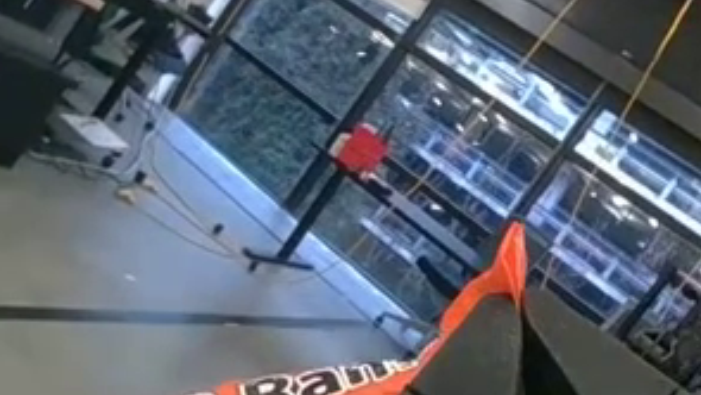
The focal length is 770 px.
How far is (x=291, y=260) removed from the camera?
5.04 metres

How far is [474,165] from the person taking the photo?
4.71 meters

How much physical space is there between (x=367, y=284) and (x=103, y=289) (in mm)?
1980

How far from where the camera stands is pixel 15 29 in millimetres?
3739

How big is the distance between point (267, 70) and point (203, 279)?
190.8 centimetres

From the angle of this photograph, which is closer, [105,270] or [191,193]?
[105,270]

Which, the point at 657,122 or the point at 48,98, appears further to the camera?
the point at 657,122

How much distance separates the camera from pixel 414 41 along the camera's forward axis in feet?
16.37

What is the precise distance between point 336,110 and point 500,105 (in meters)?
1.09

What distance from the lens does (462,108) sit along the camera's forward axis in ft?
15.74

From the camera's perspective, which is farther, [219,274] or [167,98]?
[167,98]

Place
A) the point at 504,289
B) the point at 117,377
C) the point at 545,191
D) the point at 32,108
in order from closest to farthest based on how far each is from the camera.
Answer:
the point at 504,289 < the point at 117,377 < the point at 32,108 < the point at 545,191

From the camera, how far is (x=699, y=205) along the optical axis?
416.8 centimetres

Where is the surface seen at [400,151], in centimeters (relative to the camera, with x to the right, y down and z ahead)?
(33.0, -29.4, 490.5)

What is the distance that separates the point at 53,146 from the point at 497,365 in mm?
4549

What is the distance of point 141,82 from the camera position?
5.12 m

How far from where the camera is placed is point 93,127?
4.68 metres

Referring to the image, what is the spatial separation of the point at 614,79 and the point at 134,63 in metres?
2.98

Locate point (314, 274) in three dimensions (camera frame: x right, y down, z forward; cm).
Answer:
(-21.3, 50.0, 507.1)

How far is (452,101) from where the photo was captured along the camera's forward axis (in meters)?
4.83

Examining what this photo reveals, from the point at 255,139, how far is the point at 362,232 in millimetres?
1004

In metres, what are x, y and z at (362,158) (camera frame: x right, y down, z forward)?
(0.090, -0.247, 4.890)

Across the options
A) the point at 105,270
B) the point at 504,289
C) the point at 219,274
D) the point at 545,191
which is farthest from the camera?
the point at 545,191
